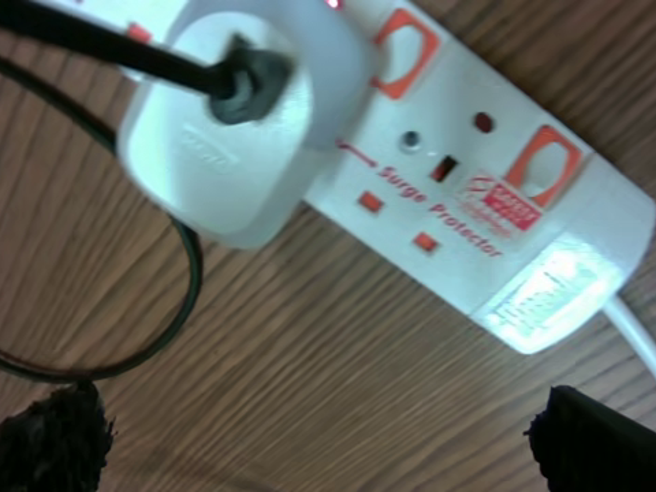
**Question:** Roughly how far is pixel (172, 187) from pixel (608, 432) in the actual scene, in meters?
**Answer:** around 0.107 m

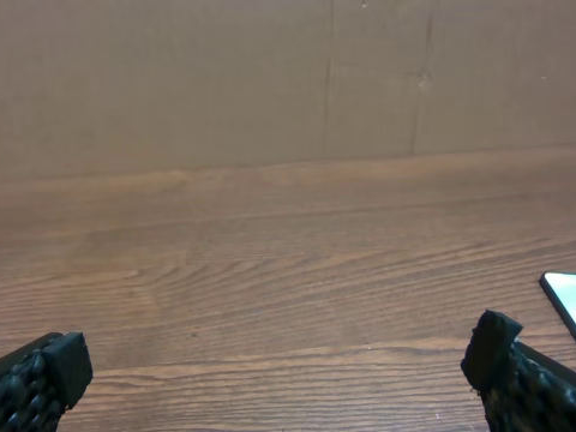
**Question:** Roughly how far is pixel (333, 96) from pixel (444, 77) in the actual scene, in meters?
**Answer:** around 0.172 m

